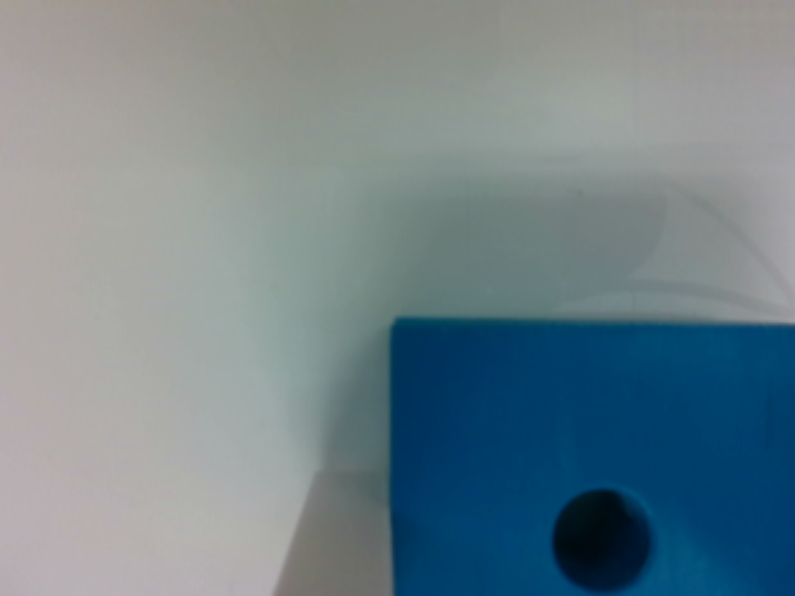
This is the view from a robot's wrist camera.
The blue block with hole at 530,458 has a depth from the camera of 0.124 meters.
